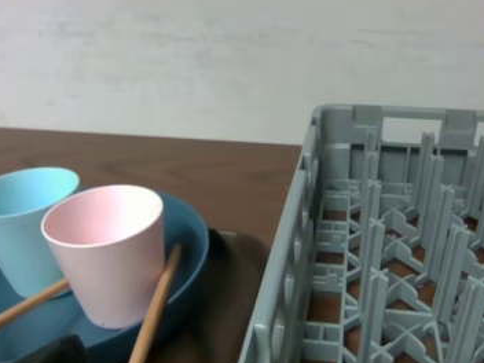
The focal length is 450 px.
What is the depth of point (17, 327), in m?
0.322
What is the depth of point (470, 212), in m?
0.456
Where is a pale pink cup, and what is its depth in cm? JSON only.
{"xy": [102, 226], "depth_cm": 32.7}
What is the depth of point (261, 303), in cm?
20.9
